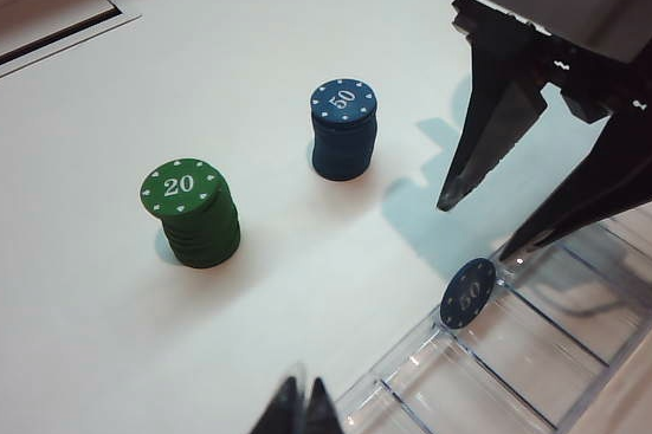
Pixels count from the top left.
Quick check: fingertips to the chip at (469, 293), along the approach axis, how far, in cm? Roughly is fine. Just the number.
14
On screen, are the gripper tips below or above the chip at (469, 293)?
below
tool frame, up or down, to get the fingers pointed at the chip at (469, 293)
down
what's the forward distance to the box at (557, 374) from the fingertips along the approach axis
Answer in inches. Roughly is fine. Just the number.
5
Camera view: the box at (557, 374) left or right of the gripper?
right
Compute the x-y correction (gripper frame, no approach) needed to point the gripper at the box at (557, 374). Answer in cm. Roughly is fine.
right by 10, down by 12
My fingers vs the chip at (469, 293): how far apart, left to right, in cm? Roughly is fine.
right by 6
